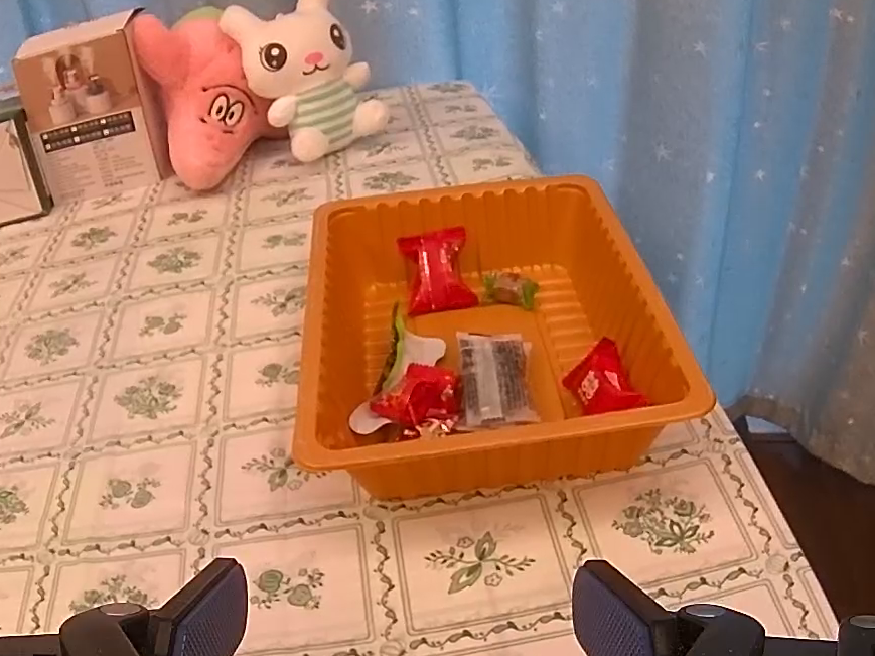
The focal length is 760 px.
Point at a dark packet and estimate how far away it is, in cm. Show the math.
Location: (494, 372)
Endpoints: (461, 381), (527, 376)
Apparent size = √((527 − 461)² + (381 − 376)²) = 66 px
Real size ≈ 4.1 cm
Distance from the camera = focal length × real size / apparent size = 760 × 4.1 / 66 = 47.2 cm
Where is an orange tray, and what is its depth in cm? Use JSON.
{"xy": [621, 262], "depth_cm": 47.8}
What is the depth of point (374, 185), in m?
0.716
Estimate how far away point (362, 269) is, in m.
0.583
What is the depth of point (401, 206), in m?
0.561
